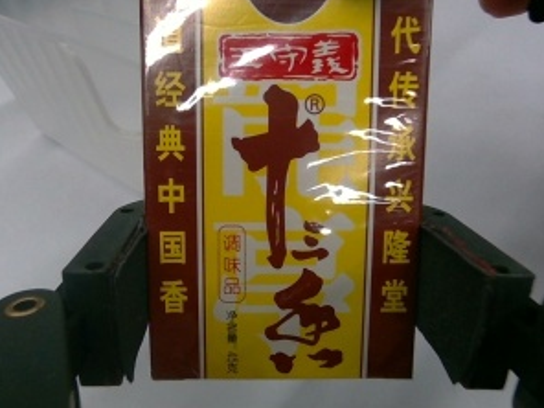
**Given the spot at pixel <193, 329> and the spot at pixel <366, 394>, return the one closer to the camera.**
spot at pixel <193, 329>

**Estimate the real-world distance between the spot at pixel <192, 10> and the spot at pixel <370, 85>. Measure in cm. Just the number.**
3.9

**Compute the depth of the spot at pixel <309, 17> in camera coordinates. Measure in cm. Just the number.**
8.1

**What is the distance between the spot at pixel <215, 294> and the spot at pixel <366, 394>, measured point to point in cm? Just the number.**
10.3

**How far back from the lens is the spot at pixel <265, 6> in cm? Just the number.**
8.1

